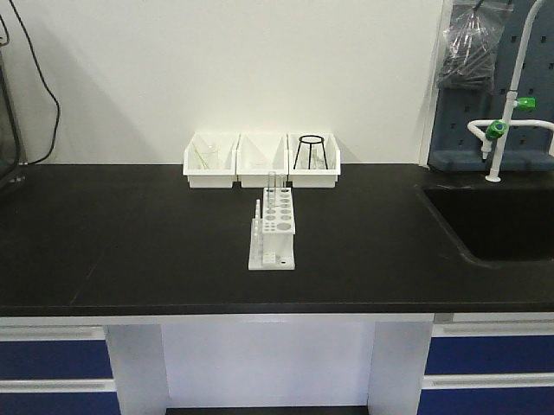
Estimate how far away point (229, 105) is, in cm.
141.3
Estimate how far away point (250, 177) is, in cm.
129.2
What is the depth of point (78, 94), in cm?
141.1
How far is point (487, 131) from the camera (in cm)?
110.2
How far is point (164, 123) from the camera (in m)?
1.439
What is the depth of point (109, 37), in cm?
133.6
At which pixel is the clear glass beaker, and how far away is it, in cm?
(207, 145), 145.1 cm
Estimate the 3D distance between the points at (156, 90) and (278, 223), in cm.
75.7
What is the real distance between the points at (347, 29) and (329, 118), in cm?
28.0
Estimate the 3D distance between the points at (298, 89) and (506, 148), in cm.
73.3
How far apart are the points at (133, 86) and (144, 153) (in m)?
0.226
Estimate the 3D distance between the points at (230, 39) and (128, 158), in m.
0.545
